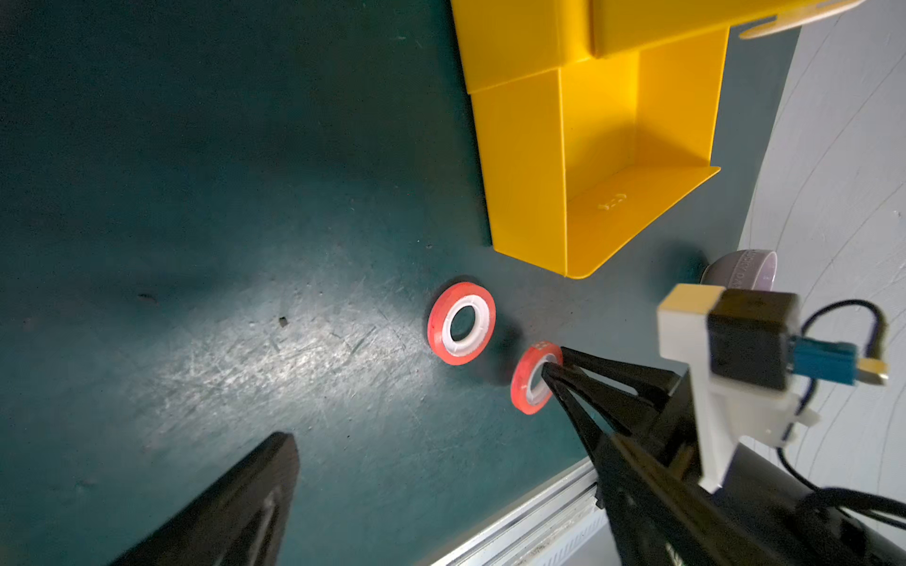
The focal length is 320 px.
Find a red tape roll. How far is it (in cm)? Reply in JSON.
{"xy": [530, 397], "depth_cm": 23.6}
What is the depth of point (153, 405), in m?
0.124
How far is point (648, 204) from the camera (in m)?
0.214
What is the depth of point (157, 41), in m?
0.103
